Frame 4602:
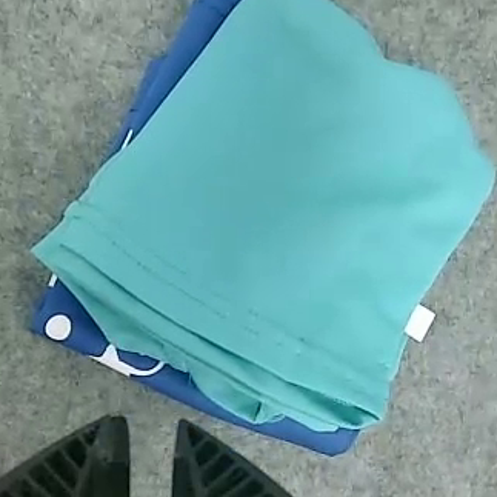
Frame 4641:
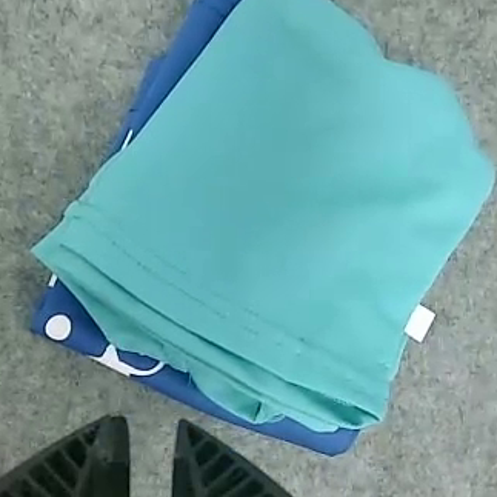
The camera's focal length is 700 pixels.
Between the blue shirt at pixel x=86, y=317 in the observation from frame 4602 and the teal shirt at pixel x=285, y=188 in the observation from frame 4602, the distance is 9.4 centimetres.
